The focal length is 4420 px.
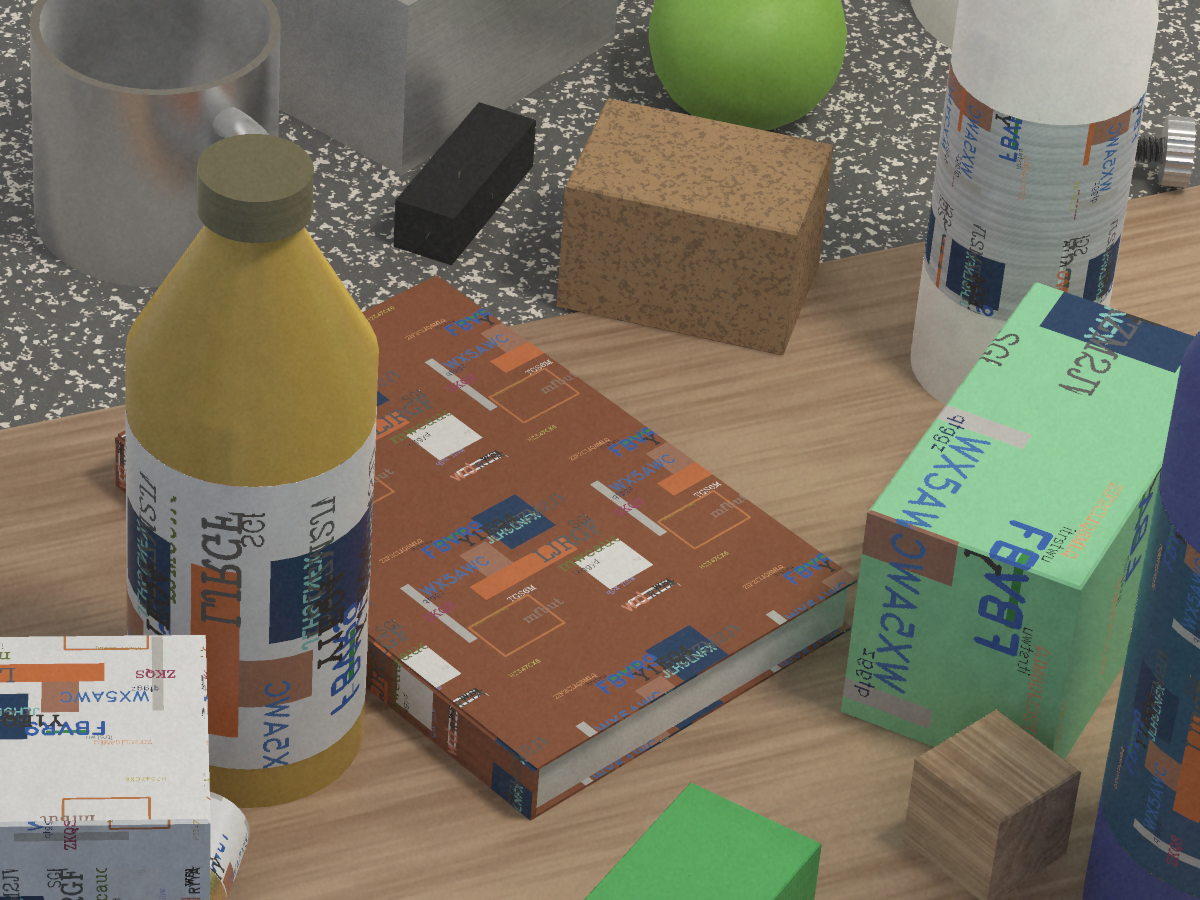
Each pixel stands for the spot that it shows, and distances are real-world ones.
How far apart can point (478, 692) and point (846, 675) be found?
0.108 meters

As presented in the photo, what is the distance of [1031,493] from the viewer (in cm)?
124.4

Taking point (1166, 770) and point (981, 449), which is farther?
point (981, 449)

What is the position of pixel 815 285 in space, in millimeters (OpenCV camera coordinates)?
(70, -54, 1441)

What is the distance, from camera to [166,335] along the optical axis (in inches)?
45.49

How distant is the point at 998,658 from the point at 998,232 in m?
0.164

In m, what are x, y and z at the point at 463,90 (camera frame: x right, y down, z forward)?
(-0.046, -0.120, 1.483)

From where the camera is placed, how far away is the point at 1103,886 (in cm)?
120.6

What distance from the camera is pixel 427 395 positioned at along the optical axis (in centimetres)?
135.3

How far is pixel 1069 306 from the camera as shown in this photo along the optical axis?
1.313 metres

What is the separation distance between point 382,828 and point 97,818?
0.777ft

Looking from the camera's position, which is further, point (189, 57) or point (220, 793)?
point (189, 57)

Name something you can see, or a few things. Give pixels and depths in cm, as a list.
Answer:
- bottle (257, 476): 116.1 cm
- mug (136, 138): 138.3 cm

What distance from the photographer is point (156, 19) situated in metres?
1.445

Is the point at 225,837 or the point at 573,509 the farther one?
the point at 573,509

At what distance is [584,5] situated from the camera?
1.520m

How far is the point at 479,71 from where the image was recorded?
58.47 inches

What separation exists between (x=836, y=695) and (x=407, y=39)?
0.944ft
